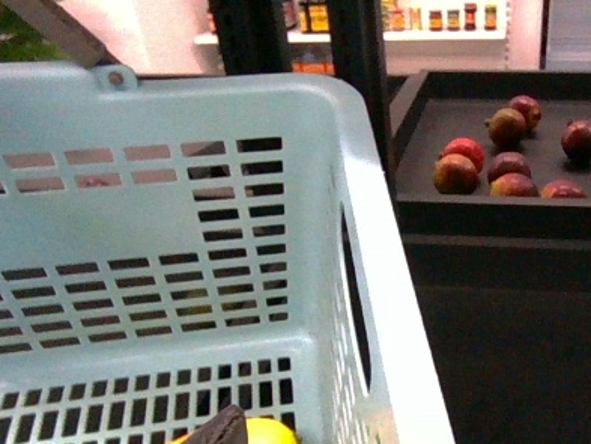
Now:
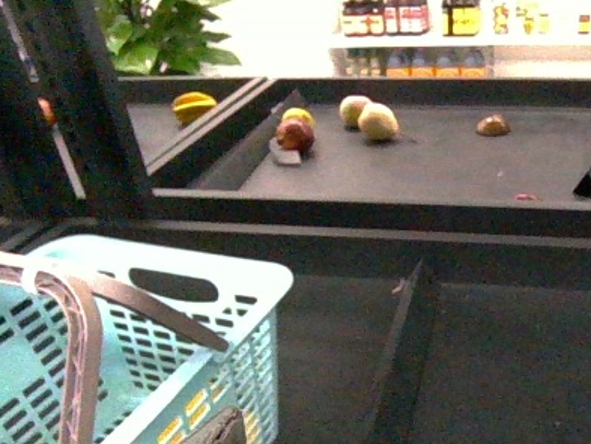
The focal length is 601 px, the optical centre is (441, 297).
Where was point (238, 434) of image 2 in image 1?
on the gripper
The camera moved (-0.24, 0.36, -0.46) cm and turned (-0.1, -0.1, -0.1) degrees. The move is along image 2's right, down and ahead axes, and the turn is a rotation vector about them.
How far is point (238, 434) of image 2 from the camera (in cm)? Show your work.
In image 1: it moves with the camera, so can't triangulate
Depth ~ 9.6 cm
